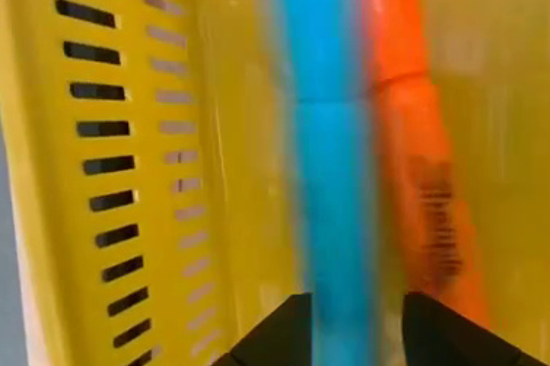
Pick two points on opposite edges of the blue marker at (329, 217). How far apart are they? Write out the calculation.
Actual size ≈ 1.6 cm
Edge pixels: (300, 221), (377, 213)
Size in the image = √((377 − 300)² + (221 − 213)²) = 77 px
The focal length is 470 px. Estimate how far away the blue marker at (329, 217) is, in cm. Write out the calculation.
Distance from the camera = focal length × actual size / size in the image = 470 × 1.6 / 77 = 9.8 cm
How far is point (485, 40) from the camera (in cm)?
11.0
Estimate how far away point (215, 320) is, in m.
0.123
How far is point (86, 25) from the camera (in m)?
0.081
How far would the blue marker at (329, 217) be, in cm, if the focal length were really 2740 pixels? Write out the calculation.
Distance from the camera = focal length × actual size / size in the image = 2740 × 1.6 / 77 = 56.9 cm
